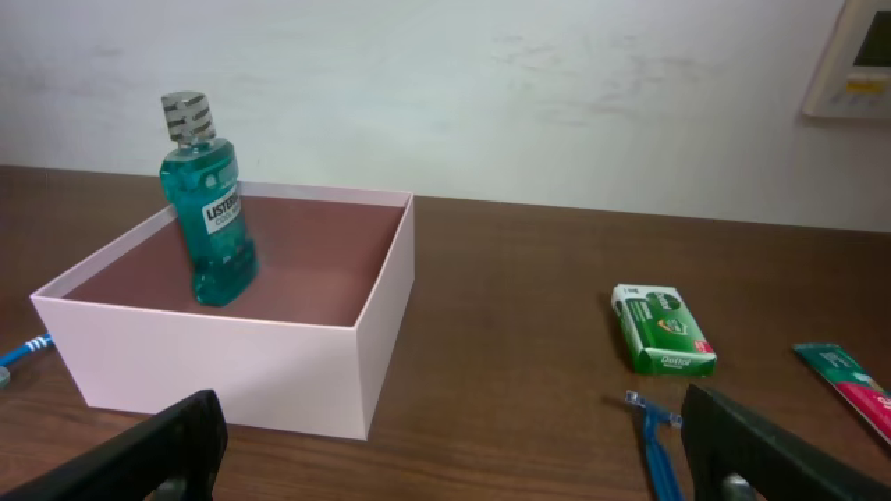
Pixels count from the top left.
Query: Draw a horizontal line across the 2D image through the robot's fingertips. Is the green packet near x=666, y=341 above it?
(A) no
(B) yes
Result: B
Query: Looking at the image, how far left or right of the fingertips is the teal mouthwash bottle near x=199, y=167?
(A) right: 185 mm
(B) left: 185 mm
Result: B
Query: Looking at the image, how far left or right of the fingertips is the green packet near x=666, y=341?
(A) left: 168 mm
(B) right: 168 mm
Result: B
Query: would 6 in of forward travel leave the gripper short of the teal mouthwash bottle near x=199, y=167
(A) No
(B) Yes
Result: B
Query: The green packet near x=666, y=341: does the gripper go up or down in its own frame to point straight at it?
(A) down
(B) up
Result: A
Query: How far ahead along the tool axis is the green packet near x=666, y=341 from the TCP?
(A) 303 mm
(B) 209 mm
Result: B
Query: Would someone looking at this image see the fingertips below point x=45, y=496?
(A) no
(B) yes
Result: A
